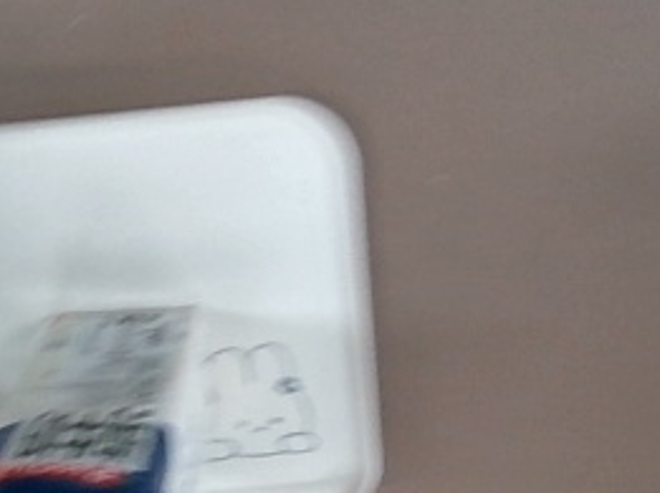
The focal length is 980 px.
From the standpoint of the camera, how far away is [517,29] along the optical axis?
0.431 m

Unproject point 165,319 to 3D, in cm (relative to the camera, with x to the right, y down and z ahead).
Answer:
(-7.7, 3.4, 45.5)

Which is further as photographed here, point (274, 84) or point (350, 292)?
point (350, 292)

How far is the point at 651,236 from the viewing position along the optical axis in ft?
1.531

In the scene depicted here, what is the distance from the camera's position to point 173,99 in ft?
1.432

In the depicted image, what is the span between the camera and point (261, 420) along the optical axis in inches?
19.23

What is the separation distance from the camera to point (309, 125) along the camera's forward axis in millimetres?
435

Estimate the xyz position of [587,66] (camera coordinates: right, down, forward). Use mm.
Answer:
(114, -79, 438)

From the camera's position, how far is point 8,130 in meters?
0.436

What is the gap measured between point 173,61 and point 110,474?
0.631 ft

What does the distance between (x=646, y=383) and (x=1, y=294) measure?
12.62 inches

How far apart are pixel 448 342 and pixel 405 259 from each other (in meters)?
0.050

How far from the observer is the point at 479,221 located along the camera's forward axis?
461 mm

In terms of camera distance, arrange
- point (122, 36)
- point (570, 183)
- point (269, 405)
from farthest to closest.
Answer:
1. point (269, 405)
2. point (570, 183)
3. point (122, 36)

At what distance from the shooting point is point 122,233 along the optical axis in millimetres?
453

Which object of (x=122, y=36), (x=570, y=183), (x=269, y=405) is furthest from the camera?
(x=269, y=405)

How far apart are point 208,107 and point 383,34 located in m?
0.083

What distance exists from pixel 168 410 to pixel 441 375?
16.7 centimetres

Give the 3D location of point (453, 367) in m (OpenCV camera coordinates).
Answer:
(0.061, 0.061, 0.487)

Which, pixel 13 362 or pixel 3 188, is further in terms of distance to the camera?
pixel 13 362

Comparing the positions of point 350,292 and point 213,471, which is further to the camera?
point 213,471

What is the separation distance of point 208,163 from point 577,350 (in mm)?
203

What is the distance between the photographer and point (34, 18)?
0.423 metres
